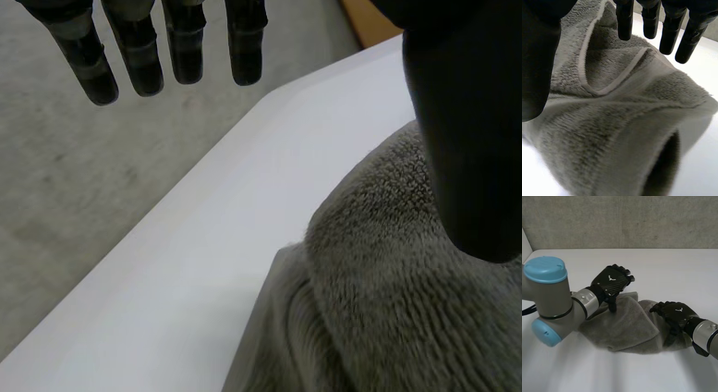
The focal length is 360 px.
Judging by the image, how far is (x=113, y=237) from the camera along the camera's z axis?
2.034 feet

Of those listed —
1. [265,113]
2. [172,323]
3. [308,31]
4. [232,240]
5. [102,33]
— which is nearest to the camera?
[172,323]

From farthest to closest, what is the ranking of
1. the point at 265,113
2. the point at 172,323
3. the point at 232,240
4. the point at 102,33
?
the point at 265,113, the point at 102,33, the point at 232,240, the point at 172,323

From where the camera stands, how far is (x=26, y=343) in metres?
0.495

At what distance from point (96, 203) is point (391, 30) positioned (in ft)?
3.559

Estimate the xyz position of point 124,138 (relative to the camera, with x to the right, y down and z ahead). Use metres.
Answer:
(-0.247, -0.103, 0.655)

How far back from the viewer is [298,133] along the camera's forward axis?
61.2 centimetres

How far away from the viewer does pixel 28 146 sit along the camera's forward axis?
0.544m

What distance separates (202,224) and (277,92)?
0.493 metres

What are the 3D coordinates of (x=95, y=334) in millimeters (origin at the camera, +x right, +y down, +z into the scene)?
(-194, 162, 418)

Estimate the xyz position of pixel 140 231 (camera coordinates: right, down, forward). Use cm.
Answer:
(-20.3, 6.0, 60.8)

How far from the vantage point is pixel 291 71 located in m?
1.017

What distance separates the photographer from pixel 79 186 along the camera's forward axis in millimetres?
591

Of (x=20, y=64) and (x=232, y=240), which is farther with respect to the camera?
(x=20, y=64)

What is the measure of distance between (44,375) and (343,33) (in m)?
1.262

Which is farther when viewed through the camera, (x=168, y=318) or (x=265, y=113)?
(x=265, y=113)

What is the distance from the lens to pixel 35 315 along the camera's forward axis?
52.5 centimetres

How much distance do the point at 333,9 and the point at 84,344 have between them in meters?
1.211

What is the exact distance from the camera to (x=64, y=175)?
57.5 cm

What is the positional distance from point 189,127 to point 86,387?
52.7 cm

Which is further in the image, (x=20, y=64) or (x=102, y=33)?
(x=102, y=33)

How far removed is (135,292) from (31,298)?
7.82 inches

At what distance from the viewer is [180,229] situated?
1.760 ft
